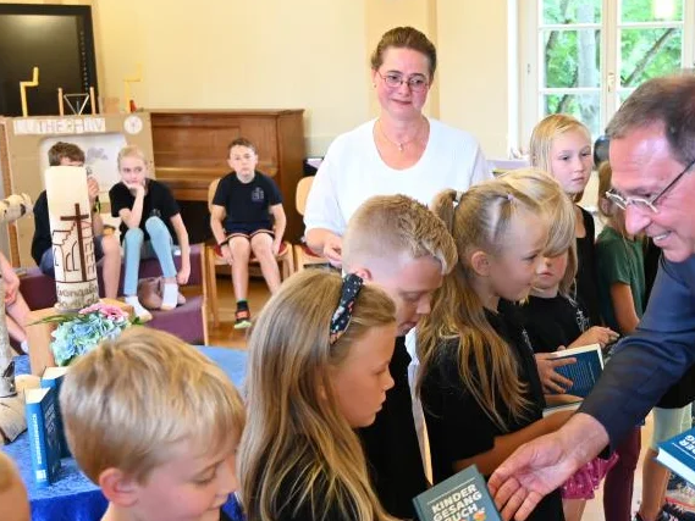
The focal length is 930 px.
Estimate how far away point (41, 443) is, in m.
1.891
